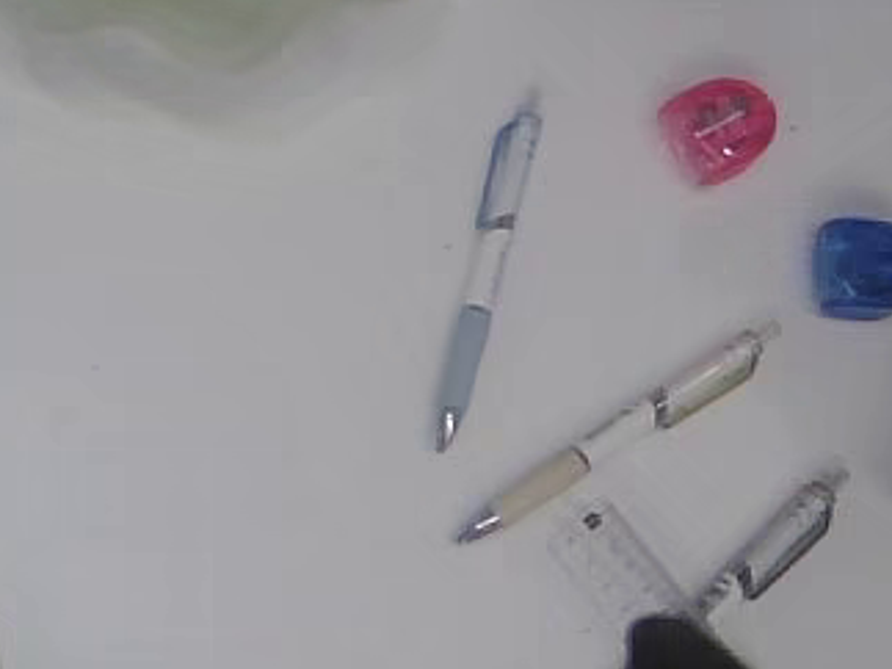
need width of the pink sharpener 4.0 cm
